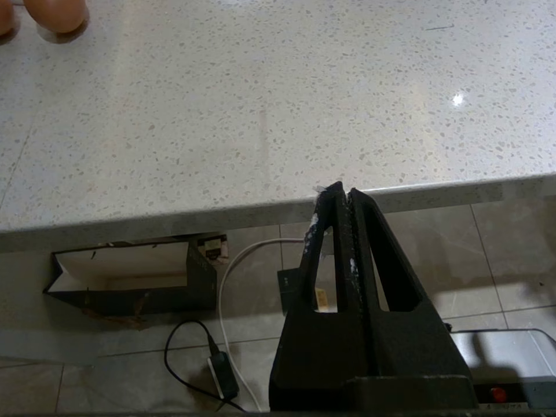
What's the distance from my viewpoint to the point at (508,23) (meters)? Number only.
0.327
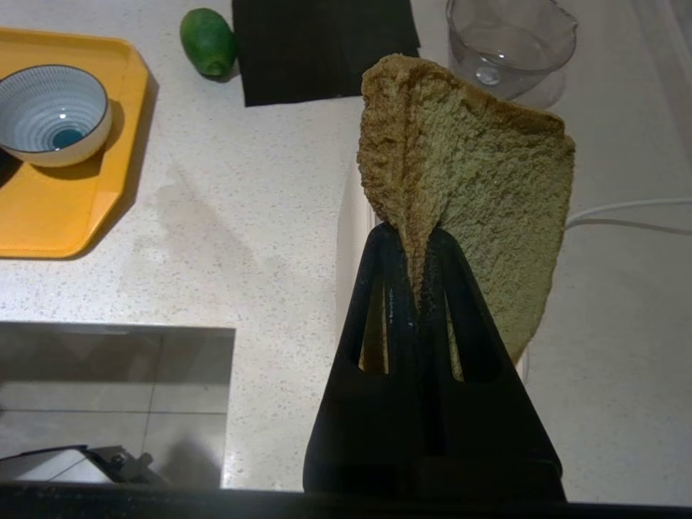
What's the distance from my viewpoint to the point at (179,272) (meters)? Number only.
0.506
